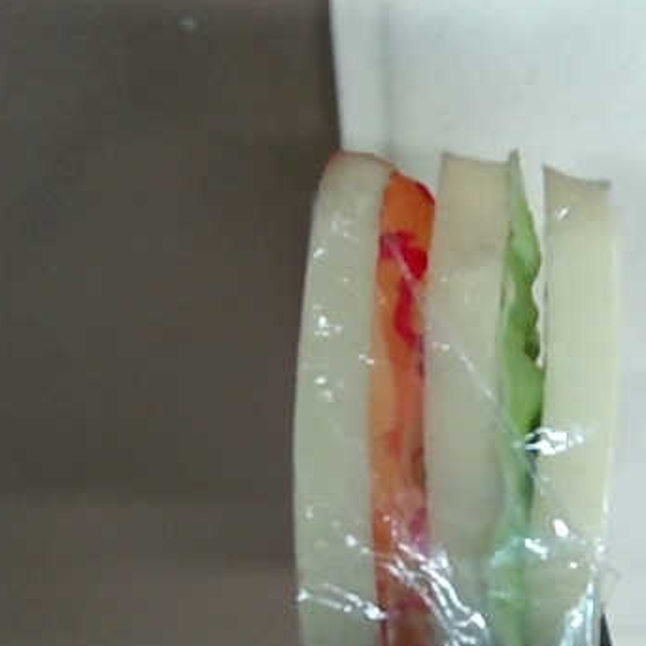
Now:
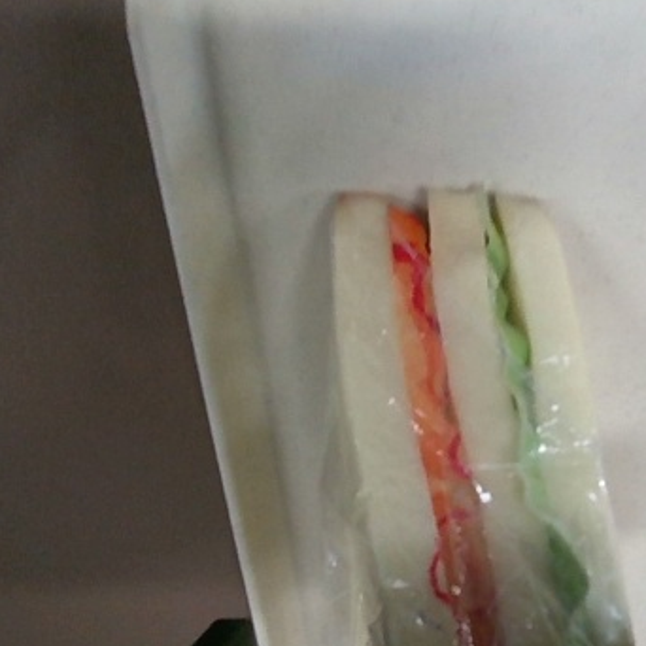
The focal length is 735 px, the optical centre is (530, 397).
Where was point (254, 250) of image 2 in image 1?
hidden
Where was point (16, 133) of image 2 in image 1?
[218, 80]
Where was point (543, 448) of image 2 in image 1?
moved
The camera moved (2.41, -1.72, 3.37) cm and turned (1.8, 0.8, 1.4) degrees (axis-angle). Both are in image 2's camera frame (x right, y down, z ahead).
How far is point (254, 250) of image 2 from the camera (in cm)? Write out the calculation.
Match in image 1: hidden, so can't triangulate
Depth by eye ≈ 16.4 cm
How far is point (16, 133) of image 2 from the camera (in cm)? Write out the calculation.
Match in image 1: (218, 80)
Lens distortion: small
Corrected for the turn = (218, 80) rotated by (-1.8, -0.8, -1.4) degrees = (203, 113)
Shift in x = 203 - 16 = 187 px
Pixels from centre = 203 - 530 = -327 px
Depth = (focal length · move right - pixels from centre · move ahead) / shift = (735 · 2.41 - (-327) · 3.37) / 187 = (1771.35 - (-1101.99)) / 187 = 2873.34 / 187 = 15.4 cm
